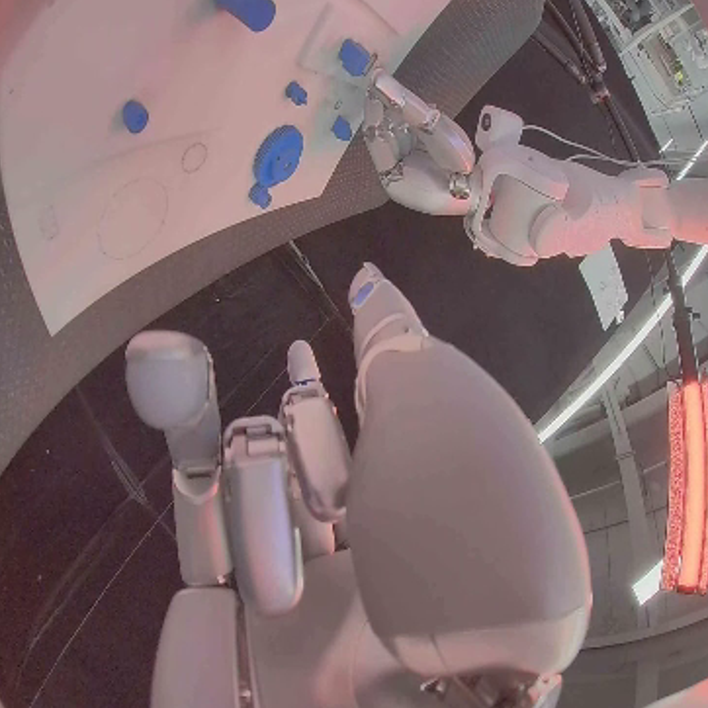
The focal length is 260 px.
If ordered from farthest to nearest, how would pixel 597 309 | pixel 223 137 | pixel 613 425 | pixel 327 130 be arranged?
pixel 613 425, pixel 597 309, pixel 327 130, pixel 223 137

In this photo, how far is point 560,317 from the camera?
940mm

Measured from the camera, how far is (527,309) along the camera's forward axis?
981 mm

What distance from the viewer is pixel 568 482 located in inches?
74.06

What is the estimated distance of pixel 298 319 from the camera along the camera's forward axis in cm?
101.2

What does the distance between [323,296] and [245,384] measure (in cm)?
45.7

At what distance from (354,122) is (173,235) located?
0.27 metres

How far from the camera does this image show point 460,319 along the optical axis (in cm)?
106.8

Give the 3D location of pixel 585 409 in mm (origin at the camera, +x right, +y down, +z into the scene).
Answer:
(2198, 370, 1876)

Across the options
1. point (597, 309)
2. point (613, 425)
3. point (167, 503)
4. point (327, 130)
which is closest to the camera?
point (327, 130)

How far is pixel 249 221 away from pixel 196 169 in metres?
0.14

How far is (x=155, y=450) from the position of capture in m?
0.61

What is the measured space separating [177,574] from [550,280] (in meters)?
1.57

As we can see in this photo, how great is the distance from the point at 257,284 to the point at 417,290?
0.65m

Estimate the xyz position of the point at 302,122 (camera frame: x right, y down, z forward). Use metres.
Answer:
(-0.061, -0.208, 0.256)

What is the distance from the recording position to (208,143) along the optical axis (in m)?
0.18

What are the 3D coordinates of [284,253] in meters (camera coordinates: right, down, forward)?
(-0.293, -0.341, 1.076)

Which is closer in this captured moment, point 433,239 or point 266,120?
point 266,120

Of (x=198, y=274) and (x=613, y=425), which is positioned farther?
(x=613, y=425)

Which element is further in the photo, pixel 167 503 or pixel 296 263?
pixel 296 263

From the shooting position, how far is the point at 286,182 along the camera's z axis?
0.33 m

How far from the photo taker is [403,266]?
1090 millimetres

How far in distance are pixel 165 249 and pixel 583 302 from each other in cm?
138.0
